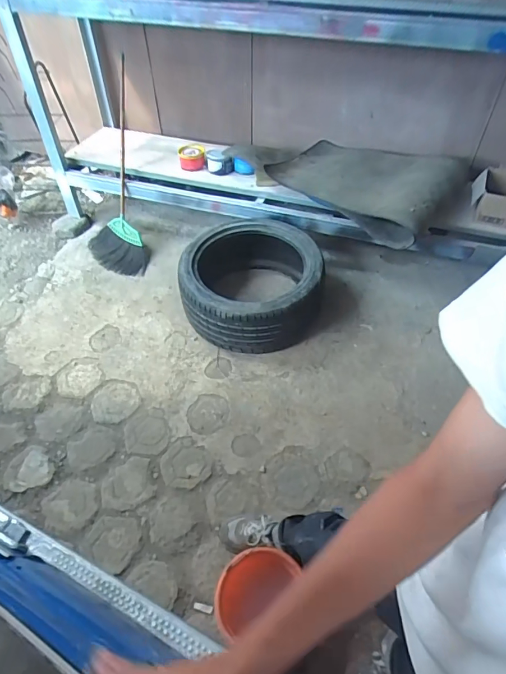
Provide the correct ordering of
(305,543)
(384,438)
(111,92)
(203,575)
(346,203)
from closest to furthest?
1. (305,543)
2. (203,575)
3. (384,438)
4. (346,203)
5. (111,92)

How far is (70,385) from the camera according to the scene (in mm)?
1693

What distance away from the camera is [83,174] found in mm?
2135

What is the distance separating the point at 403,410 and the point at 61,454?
127.2 centimetres

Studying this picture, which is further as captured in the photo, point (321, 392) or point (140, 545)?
point (321, 392)

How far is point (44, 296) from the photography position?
2.027 m

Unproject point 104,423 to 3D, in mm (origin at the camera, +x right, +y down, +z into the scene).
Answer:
(-557, 325, 1587)

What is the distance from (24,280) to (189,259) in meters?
0.974

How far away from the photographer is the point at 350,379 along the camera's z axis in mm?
1713

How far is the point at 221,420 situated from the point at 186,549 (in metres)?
0.455

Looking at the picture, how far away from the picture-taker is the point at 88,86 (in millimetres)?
2228

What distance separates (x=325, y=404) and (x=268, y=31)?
1.288 meters

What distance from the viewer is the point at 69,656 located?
16.90 inches

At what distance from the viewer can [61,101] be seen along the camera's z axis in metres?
2.236

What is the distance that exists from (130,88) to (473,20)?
1.785 metres

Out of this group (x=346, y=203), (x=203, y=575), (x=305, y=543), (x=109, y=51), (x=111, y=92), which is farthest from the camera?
(x=111, y=92)

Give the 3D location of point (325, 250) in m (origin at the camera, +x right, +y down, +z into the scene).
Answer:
(0.362, -0.432, 2.123)

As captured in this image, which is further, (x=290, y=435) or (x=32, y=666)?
(x=290, y=435)

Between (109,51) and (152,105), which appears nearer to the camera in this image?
(109,51)

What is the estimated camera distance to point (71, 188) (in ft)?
7.490

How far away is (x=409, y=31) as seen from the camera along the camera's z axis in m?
1.120

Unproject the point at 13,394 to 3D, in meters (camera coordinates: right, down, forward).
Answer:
(-0.940, 0.226, 1.662)

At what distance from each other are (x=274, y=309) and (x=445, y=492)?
1.277m
